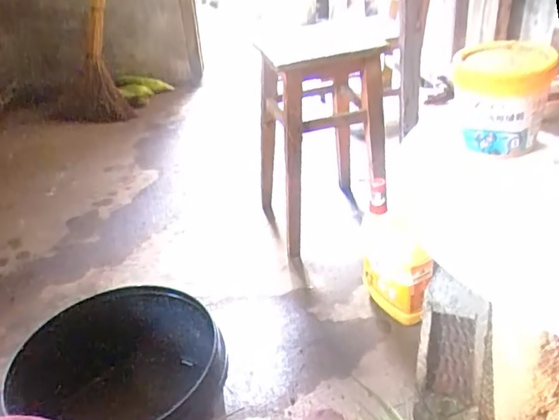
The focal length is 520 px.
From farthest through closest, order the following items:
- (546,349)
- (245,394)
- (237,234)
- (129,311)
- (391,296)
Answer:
(237,234)
(391,296)
(245,394)
(129,311)
(546,349)

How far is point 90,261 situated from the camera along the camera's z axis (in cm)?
139.6

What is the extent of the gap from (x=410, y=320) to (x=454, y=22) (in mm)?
788

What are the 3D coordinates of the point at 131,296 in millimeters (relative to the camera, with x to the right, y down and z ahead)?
(-211, 123, 744)

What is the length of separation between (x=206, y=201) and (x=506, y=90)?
40.20 inches

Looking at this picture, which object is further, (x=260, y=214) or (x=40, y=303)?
(x=260, y=214)

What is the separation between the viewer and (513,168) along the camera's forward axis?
67.1cm

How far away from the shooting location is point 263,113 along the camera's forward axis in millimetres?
1309

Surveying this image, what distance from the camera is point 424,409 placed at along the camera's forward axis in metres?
0.771

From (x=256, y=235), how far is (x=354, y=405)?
0.581 metres

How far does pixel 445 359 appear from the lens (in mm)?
769

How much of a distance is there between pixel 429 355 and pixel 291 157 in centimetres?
49.1

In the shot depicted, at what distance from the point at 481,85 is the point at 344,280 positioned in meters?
0.623

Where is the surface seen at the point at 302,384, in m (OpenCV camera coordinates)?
(0.039, 0.300, 0.899)

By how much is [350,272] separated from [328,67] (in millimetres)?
461

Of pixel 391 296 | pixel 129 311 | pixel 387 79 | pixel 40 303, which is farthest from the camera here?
pixel 40 303

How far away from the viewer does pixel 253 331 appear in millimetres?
1025

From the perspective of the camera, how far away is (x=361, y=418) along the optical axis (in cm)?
82.8

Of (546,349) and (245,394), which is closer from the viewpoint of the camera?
(546,349)

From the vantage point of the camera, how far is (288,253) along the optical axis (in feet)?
4.010

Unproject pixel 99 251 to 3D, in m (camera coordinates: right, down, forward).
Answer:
(-0.492, 0.113, 1.423)

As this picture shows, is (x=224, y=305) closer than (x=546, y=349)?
No

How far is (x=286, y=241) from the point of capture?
4.099 feet
